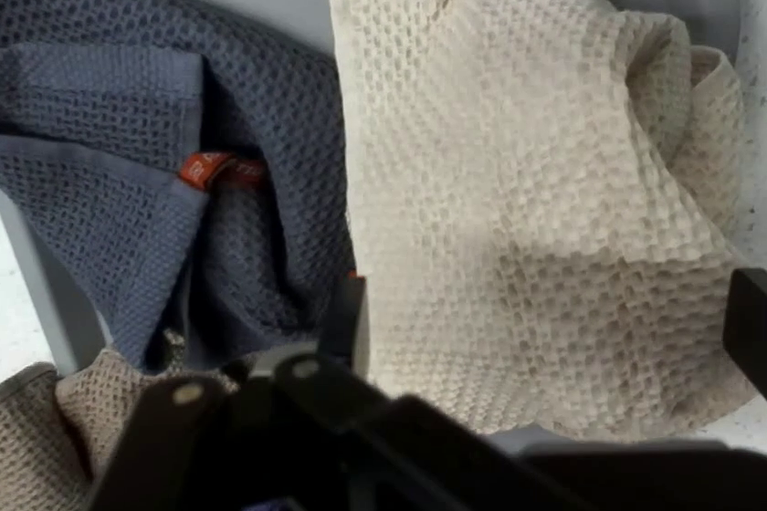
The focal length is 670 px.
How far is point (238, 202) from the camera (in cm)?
26.3
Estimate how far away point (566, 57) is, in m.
0.178
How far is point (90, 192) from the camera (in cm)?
26.7
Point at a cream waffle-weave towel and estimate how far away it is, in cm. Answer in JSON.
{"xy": [544, 116], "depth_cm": 18.2}
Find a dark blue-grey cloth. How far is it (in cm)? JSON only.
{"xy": [73, 73], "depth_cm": 24.4}
